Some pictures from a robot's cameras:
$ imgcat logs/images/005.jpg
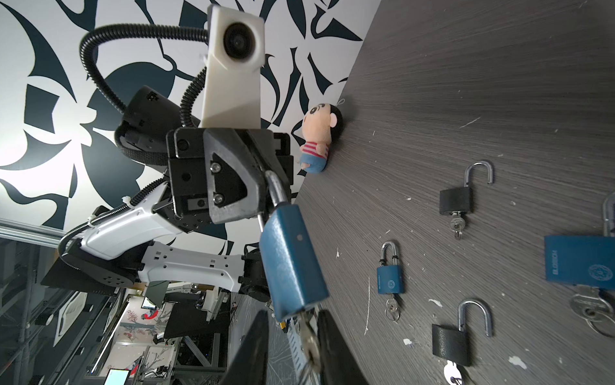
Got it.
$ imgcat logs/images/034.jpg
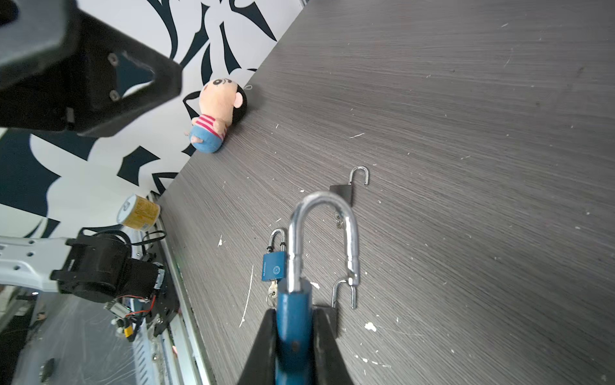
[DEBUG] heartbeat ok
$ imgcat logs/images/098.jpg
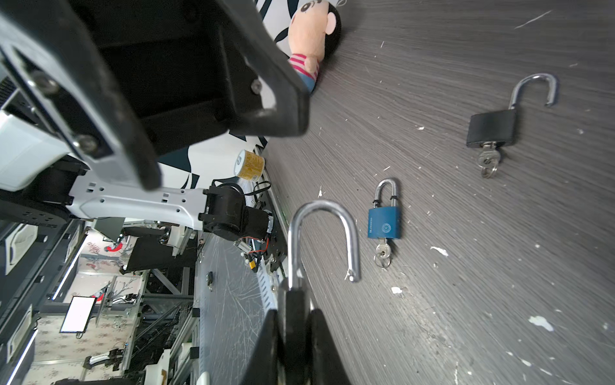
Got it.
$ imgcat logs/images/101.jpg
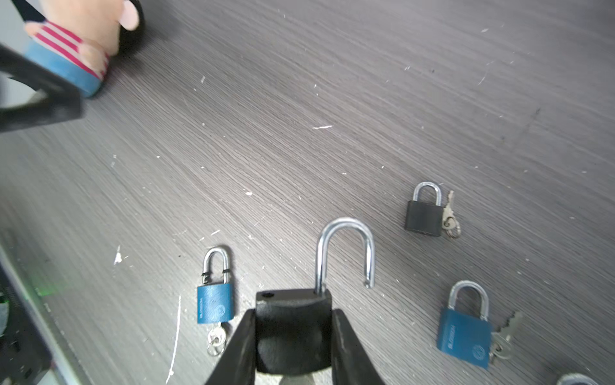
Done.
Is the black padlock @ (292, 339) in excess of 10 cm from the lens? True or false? False.
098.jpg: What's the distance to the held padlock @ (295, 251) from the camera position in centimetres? Around 8.0 cm.
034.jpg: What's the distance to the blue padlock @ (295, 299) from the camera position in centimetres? I'd say 7.5 cm.
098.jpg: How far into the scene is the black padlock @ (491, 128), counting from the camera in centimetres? About 20.5 cm from the camera.
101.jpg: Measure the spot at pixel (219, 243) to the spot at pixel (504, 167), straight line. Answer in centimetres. 31.6 cm or so.
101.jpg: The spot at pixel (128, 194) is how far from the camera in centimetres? 27.3 cm.
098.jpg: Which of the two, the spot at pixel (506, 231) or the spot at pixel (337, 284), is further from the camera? The spot at pixel (337, 284).
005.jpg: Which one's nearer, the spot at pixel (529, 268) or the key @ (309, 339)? Closer: the key @ (309, 339)
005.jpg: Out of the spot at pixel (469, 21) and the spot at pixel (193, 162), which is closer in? The spot at pixel (193, 162) is nearer.
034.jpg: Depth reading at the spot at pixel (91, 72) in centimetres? Its depth is about 12.0 cm.
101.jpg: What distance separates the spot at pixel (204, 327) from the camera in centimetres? 22.6 cm, roughly.
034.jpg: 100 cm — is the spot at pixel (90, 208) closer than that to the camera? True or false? True.
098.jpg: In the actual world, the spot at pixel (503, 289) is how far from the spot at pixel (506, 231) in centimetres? Roughly 4.3 cm.
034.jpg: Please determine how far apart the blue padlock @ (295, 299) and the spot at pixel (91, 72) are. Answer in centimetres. Roughly 16.5 cm in a straight line.
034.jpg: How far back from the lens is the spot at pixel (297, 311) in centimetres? Close to 7.4 cm.
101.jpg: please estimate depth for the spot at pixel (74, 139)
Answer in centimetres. That's 30.3 cm.
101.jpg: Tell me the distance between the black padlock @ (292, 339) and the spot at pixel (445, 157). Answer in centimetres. That's roughly 24.6 cm.
